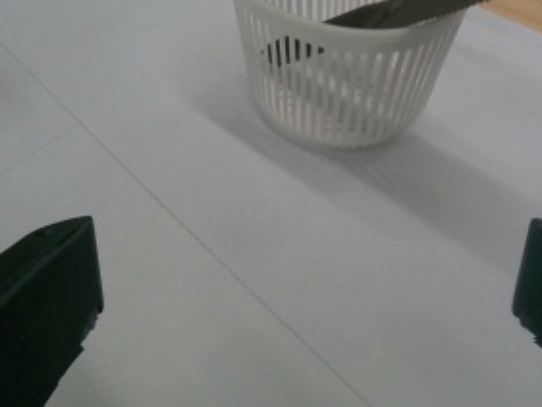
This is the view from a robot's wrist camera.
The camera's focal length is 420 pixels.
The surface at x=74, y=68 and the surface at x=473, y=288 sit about 33.5 cm from each other.
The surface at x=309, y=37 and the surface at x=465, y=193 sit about 13.4 cm from each other.
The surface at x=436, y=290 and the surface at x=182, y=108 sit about 21.2 cm from each other.
